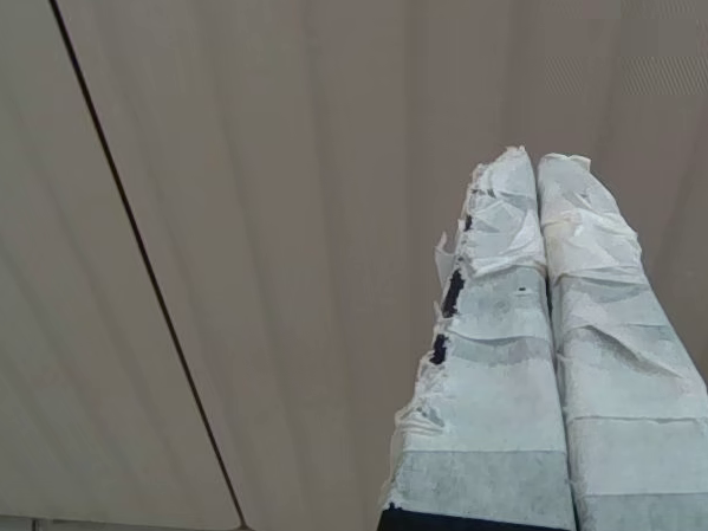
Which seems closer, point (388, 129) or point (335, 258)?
point (388, 129)

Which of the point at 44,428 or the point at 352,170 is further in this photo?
the point at 44,428

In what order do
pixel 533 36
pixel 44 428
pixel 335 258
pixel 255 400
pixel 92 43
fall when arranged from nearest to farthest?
pixel 533 36
pixel 92 43
pixel 335 258
pixel 255 400
pixel 44 428

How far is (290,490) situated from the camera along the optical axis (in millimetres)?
640

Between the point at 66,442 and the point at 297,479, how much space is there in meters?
0.18

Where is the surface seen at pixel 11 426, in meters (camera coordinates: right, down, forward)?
(-0.250, 0.119, 0.625)

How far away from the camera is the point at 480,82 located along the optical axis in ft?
1.11

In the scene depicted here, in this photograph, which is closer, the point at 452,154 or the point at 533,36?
the point at 533,36

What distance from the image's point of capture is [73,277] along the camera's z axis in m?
0.48

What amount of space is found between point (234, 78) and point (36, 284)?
0.698 feet

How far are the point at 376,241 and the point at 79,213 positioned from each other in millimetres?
162

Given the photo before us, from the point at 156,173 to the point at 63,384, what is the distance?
0.23m

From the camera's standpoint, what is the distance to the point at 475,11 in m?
0.31

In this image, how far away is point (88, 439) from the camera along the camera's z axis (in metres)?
0.62

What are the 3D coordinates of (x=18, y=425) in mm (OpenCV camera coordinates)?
(-245, 118, 623)

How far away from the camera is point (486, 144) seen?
1.190ft

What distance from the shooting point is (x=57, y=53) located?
1.210 feet

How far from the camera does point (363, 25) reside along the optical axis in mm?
329

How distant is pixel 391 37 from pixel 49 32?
15.4 centimetres

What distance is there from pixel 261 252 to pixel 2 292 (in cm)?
17.5

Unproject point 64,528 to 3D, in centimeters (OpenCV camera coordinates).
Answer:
(-27.1, 25.0, 79.9)

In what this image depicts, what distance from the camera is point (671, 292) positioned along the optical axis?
16.40 inches

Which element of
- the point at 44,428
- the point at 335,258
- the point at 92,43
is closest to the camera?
the point at 92,43
